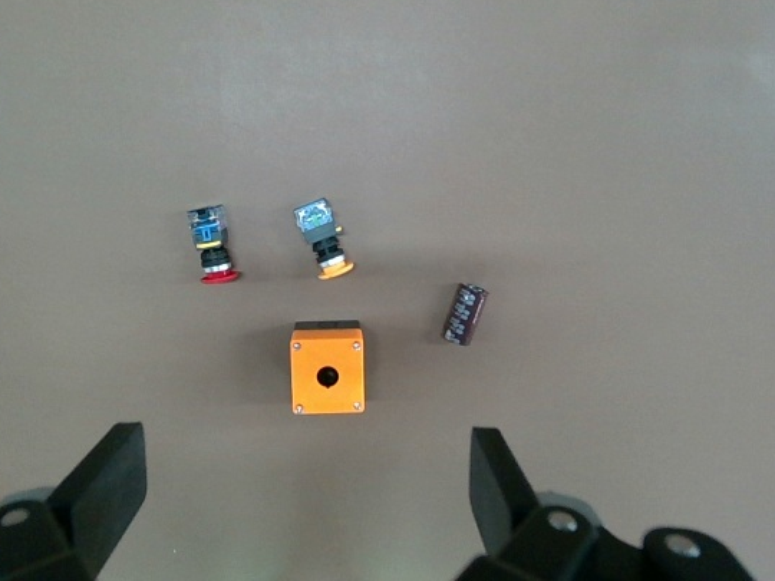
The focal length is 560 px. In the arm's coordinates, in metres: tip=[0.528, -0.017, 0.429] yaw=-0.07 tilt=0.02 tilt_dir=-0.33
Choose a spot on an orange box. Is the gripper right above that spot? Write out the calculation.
Orange box: pixel (325, 347)
Where the gripper would land: (328, 248)
Offset right in the image ≈ -0.004 m
Offset up in the image ≈ -0.094 m
Image right, in the arm's axes = (cos(yaw), sin(yaw)) = (cos(-0.07), sin(-0.07)) = (0.998, -0.070)
Image up, in the arm's axes = (-sin(yaw), cos(yaw)) = (0.070, 0.998)
Move = offset right × image right + offset up × image up = -0.004 × (0.998, -0.070) + (-0.094) × (0.070, 0.998) = (-0.011, -0.094) m
Goal = tip + move = (0.528, -0.017) + (-0.011, -0.094) = (0.517, -0.111) m
Length of the move = √((-0.011)² + (-0.094)²) = 0.095 m
Lined up (within 0.02 m)? 0.095 ≥ 0.02, so no
